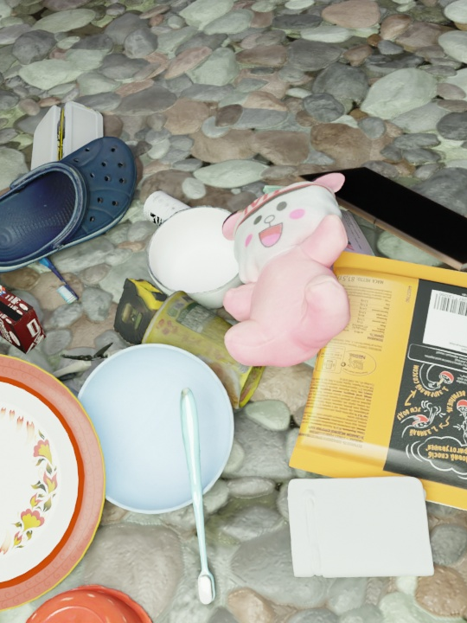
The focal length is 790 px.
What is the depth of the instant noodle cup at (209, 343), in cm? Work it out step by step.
Opposite edges: (156, 312), (259, 384)
Real size across the line of sight ≈ 12.5 cm
Size in the image = √((259 - 156)² + (384 - 312)²) = 126 px
Distance from the camera = focal length × real size / size in the image = 790 × 12.5 / 126 = 78.4 cm
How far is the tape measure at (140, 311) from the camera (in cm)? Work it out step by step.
Opposite edges: (150, 281), (119, 335)
Real size across the line of sight ≈ 6.7 cm
Size in the image = √((150 - 119)² + (335 - 281)²) = 62 px
Distance from the camera = focal length × real size / size in the image = 790 × 6.7 / 62 = 85.4 cm
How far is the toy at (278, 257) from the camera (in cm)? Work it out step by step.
Opposite edges: (282, 187), (288, 366)
Real size across the line of sight ≈ 17.2 cm
Size in the image = √((288 - 282)² + (366 - 187)²) = 179 px
Distance from the camera = focal length × real size / size in the image = 790 × 17.2 / 179 = 75.9 cm
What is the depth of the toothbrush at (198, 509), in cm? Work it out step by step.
Opposite edges: (186, 387), (207, 605)
Real size across the line of sight ≈ 18.6 cm
Size in the image = √((207 - 186)² + (605 - 387)²) = 219 px
Distance from the camera = focal length × real size / size in the image = 790 × 18.6 / 219 = 67.1 cm
